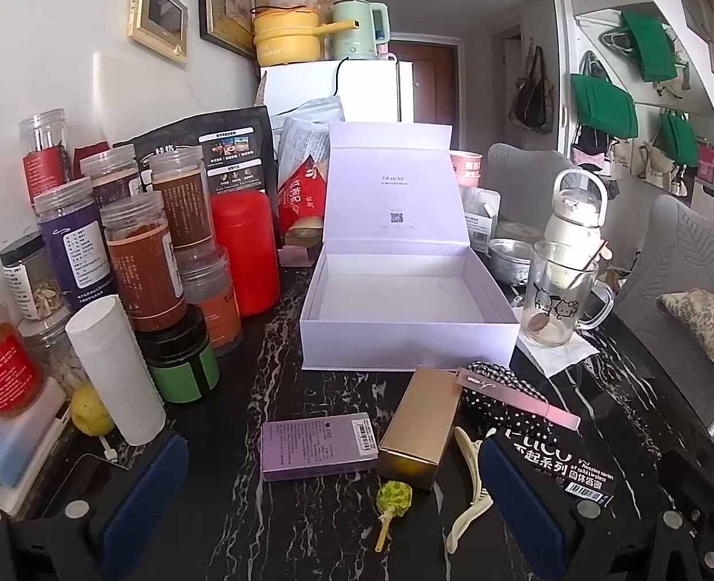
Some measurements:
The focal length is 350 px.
Q1. Give the depth of the spot at 350,350 relative to the camera.
A1. 341 mm

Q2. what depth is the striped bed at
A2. I can't spot any striped bed.

Q3. Estimate depth: the spot at 617,297.
A3. 611 mm

Q4. Point to the gold box, then give the depth in mm.
A4. 419,428, 239 mm

